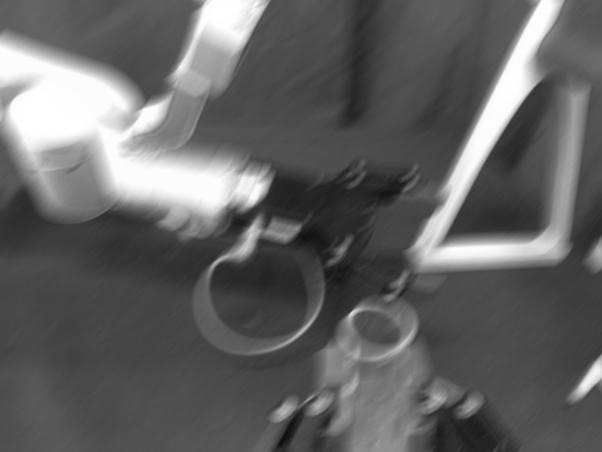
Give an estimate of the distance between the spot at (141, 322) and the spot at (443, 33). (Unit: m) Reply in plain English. From the spot at (141, 322) to the spot at (443, 33) it is 0.585 m.
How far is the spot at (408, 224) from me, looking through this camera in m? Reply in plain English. The spot at (408, 224) appears at a camera distance of 0.560 m.
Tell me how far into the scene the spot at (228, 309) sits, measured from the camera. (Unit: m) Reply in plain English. The spot at (228, 309) lies at roughly 0.432 m from the camera.
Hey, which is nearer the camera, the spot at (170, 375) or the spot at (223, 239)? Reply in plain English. Comparing how far the spot at (170, 375) and the spot at (223, 239) are from the camera, the nearer is the spot at (170, 375).
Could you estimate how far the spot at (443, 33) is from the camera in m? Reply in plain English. Judging by eye, the spot at (443, 33) is 0.730 m from the camera.
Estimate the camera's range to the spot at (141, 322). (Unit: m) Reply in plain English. The distance from the camera to the spot at (141, 322) is 0.415 m.
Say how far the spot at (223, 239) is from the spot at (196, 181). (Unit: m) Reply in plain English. The distance of the spot at (223, 239) from the spot at (196, 181) is about 0.176 m.
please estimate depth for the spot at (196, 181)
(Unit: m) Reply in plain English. The camera is separated from the spot at (196, 181) by 0.343 m.
